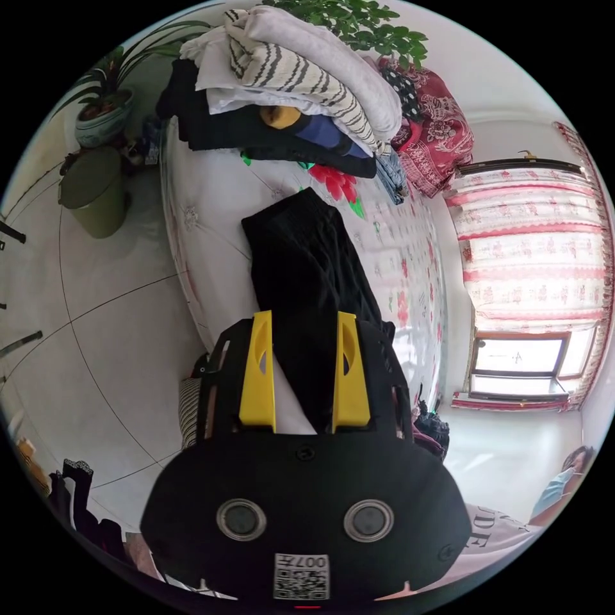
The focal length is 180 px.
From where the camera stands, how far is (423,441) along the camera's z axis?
0.70 metres

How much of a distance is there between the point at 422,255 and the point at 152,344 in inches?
68.02

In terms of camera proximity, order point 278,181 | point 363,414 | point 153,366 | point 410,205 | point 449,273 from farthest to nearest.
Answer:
point 449,273
point 410,205
point 153,366
point 278,181
point 363,414

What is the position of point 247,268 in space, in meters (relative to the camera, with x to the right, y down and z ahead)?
(-0.081, -0.057, 0.227)

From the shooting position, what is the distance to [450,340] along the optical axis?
185.3cm

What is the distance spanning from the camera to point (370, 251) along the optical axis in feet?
1.59

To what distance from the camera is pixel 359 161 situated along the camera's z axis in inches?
13.13

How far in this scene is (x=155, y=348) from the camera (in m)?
0.74

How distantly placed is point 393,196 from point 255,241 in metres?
0.77

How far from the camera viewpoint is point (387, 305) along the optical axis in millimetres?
567

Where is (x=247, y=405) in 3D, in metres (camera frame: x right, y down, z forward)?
(-0.025, 0.037, 0.064)

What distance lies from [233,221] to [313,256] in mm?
119

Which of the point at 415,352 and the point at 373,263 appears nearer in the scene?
the point at 373,263

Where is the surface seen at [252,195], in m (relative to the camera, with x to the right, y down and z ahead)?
(-0.083, -0.172, 0.226)

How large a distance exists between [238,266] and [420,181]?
183.0cm

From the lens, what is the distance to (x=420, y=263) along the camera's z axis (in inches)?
39.15

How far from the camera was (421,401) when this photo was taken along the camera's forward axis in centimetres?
110.4

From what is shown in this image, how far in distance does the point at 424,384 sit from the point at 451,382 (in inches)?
58.31

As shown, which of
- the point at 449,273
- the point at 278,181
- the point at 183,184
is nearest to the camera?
the point at 183,184

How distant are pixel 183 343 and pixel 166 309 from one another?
20.6 centimetres

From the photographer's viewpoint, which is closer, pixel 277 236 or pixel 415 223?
pixel 277 236

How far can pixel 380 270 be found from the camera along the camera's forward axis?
52.5cm
